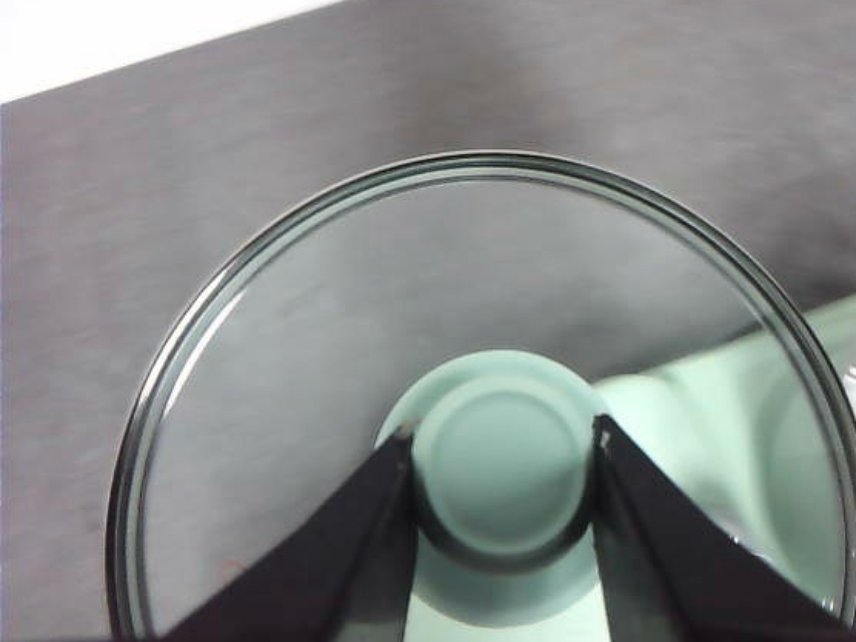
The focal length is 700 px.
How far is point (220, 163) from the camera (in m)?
0.445
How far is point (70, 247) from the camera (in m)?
0.429
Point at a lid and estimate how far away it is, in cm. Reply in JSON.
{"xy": [618, 302], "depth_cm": 40.9}
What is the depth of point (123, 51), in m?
0.463
